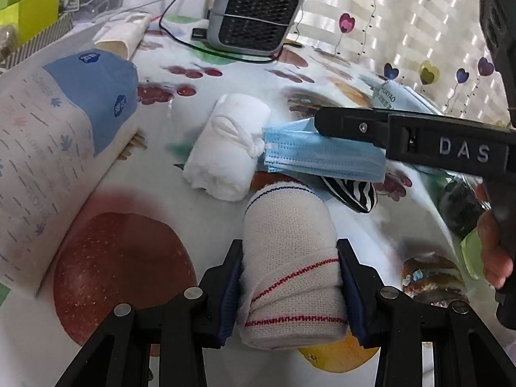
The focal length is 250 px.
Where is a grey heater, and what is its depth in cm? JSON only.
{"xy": [257, 3], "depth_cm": 25.5}
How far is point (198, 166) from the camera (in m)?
0.140
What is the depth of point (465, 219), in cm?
20.8
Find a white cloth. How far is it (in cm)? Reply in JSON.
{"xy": [292, 306], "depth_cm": 8.0}
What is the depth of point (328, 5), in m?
0.437
